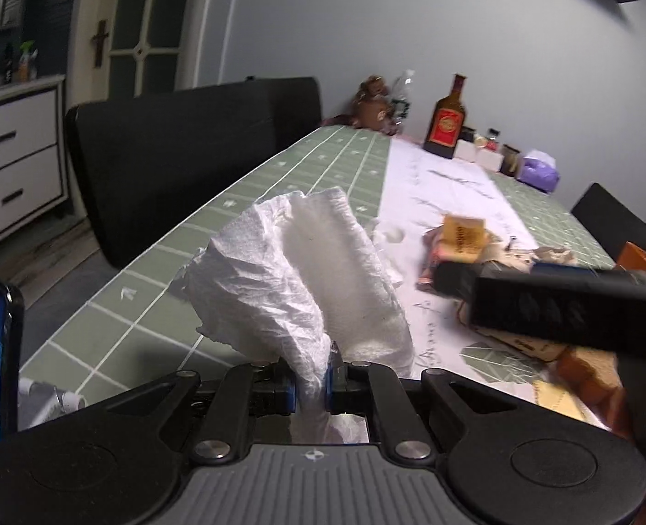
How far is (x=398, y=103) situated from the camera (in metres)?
0.959

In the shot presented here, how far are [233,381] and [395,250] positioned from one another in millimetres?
309

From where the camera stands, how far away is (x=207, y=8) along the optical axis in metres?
0.915

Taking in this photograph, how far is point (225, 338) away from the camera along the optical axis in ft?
0.414

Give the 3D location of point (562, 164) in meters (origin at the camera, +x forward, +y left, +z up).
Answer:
(0.941, -0.831, 0.342)

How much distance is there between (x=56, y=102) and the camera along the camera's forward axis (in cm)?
113.8

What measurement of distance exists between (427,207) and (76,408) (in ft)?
1.669

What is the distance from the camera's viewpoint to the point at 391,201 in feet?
1.653

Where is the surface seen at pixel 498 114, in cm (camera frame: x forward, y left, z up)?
(92.7, -56.5, 47.6)

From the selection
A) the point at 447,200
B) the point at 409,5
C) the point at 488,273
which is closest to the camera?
the point at 488,273

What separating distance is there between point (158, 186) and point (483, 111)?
1003 millimetres

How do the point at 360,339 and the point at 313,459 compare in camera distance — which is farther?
the point at 360,339

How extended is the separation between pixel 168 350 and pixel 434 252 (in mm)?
265

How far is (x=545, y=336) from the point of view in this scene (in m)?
0.098

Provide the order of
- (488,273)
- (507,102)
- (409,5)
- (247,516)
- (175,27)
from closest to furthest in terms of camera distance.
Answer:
(247,516), (488,273), (409,5), (507,102), (175,27)

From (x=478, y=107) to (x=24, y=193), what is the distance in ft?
6.363

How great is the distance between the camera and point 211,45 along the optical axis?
991 mm

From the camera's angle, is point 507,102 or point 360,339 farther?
point 507,102

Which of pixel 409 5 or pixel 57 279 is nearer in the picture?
pixel 409 5

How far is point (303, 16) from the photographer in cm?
90.0

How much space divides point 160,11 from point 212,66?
45.5 cm

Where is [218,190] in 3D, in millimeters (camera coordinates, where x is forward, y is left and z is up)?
(430, 137, 95)

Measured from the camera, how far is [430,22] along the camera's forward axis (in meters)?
0.832
